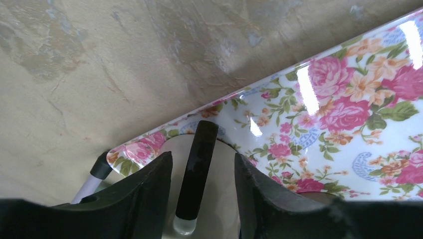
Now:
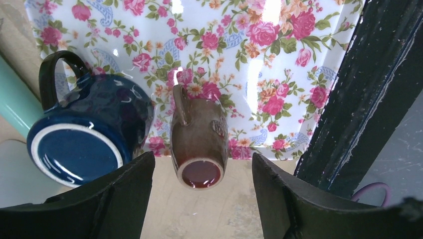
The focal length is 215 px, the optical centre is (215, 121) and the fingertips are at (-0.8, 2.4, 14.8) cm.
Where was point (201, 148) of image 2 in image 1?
out of view
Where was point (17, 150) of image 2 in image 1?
out of view
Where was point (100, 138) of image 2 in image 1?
out of view
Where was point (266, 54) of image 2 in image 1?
[364, 134]
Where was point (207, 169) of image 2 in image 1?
out of view
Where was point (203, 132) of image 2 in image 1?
out of view
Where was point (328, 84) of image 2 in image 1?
out of view
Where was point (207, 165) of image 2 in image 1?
out of view
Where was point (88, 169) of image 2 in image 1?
out of view
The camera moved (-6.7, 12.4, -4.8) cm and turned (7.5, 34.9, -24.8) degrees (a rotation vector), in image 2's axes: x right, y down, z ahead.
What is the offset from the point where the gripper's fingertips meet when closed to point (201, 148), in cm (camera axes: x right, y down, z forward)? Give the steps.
In image 1: out of view, so can't triangulate
Depth: about 18.5 cm
Right of the camera = (x - centre x) * depth / focal length = (201 - 215) * 18.5 / 215 = -1.2 cm
Down from the camera = (y - centre y) * depth / focal length = (148 - 121) * 18.5 / 215 = 2.3 cm
Offset = (right, down, depth) - fingertips = (-1.2, 2.3, 18.5) - (-0.8, 2.4, 14.8) = (-0.4, -0.1, 3.7) cm
Between the fingers? no
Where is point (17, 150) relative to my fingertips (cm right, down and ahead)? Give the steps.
In image 1: out of view, so can't triangulate
Depth: about 25.4 cm
Right of the camera: about -23.6 cm
Down from the camera: about 3.5 cm
Offset = (right, down, depth) - fingertips = (-23.6, 3.5, 25.4) - (-0.8, 2.4, 14.8) = (-22.8, 1.1, 10.6) cm
Between the fingers? no
